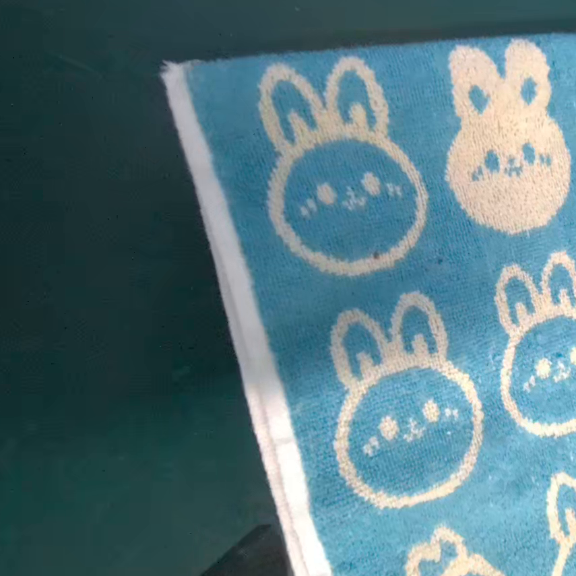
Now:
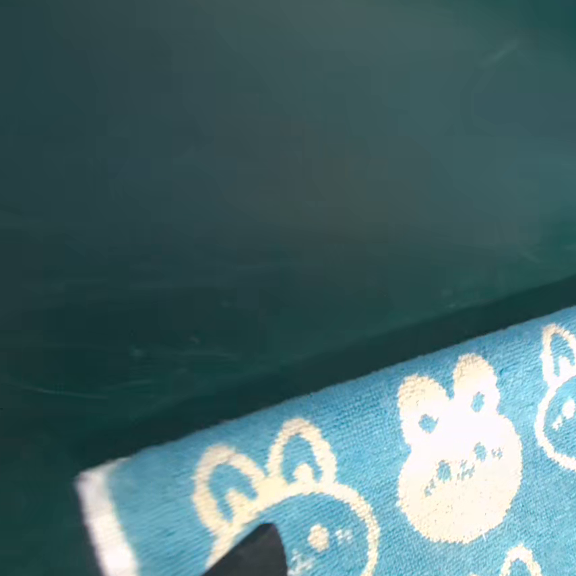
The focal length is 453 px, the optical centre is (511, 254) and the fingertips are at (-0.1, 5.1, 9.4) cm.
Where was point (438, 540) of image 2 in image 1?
[483, 223]
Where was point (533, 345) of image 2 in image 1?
out of view
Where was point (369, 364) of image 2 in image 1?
[427, 37]
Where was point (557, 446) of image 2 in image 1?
out of view
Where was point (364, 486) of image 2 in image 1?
[414, 152]
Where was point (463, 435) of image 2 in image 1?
[512, 127]
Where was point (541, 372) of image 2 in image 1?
out of view
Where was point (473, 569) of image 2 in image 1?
[516, 259]
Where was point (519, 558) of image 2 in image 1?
[561, 264]
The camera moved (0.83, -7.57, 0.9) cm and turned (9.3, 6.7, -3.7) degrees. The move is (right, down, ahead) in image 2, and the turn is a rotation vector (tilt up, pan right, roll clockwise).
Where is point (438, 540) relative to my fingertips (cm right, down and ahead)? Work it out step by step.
Same point in image 1: (483, 223)
Lens distortion: small, but non-square pixels can throw off triangulation
Estimated depth ≈ 16.2 cm
Right of the camera ≈ -2.6 cm
Down from the camera ≈ 9.6 cm
Offset = (right, down, depth) − fingertips = (-2.6, 9.6, 16.2) − (-0.1, 5.1, 9.4) = (-2.5, 4.5, 6.8) cm
Between the fingers? no
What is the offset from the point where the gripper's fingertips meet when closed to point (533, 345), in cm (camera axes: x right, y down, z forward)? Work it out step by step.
Same point in image 1: out of view, so can't triangulate
Estimated depth ≈ 18.8 cm
Right of the camera ≈ 0.9 cm
Down from the camera ≈ 3.5 cm
Offset = (right, down, depth) − fingertips = (0.9, 3.5, 18.8) − (-0.1, 5.1, 9.4) = (1.0, -1.6, 9.4) cm
Between the fingers? no
